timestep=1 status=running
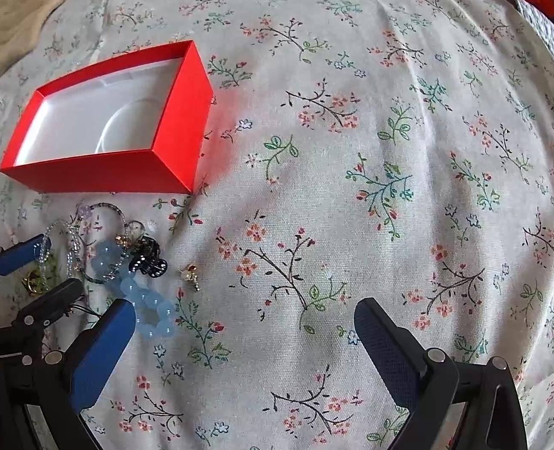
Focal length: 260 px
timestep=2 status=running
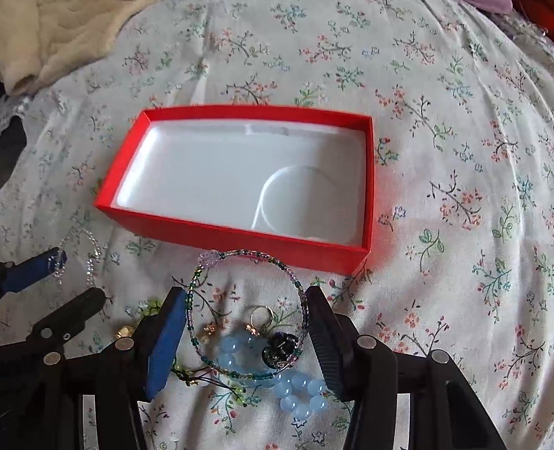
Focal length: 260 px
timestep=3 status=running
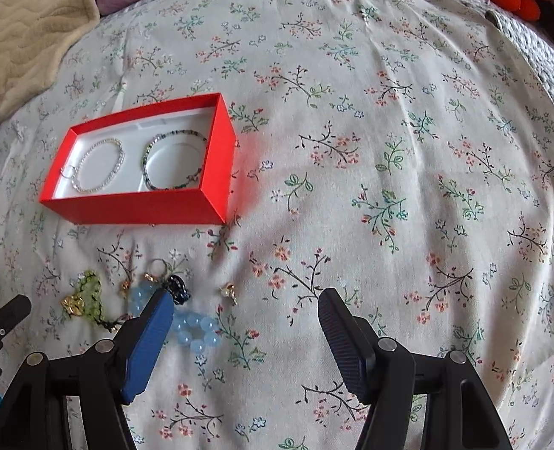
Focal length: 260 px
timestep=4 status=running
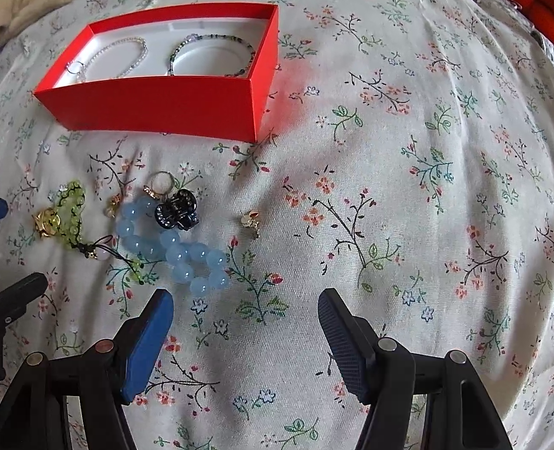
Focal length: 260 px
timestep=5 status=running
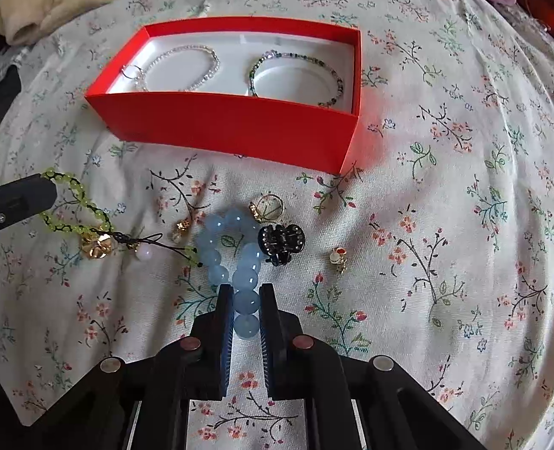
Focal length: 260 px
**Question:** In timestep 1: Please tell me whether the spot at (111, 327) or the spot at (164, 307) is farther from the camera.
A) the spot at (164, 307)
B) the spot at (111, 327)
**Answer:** A)

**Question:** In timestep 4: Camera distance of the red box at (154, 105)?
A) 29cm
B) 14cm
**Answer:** B)

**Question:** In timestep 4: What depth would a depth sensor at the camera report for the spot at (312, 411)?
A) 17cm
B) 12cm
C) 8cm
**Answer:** B)

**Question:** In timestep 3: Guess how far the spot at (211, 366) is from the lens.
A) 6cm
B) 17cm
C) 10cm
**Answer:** B)

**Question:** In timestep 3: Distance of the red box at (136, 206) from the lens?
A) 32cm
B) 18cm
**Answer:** B)

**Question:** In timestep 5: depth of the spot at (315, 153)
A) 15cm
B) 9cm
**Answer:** A)

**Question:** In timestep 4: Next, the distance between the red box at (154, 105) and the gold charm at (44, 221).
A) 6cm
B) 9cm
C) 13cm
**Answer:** C)

